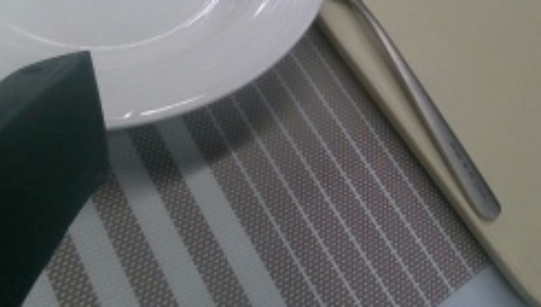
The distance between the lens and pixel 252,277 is 19 cm.
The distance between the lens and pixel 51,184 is 8 cm.
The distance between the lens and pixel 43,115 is 7 cm.
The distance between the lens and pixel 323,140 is 22 cm.
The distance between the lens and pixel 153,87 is 18 cm.
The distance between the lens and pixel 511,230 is 21 cm.
